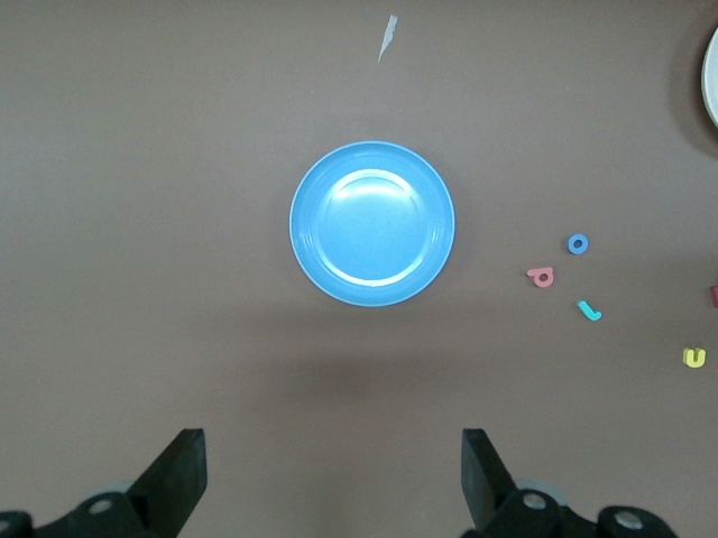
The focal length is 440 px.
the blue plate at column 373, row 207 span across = 19.6 cm
